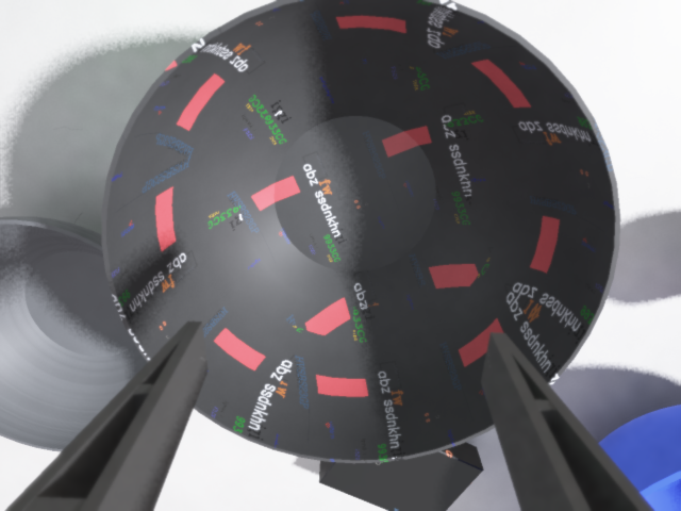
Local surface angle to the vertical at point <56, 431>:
19°
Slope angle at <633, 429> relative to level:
55°
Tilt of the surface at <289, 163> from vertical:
90°
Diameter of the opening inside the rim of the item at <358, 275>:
17.6 centimeters
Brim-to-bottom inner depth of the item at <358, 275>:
9.0 centimeters
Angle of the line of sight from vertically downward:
24°
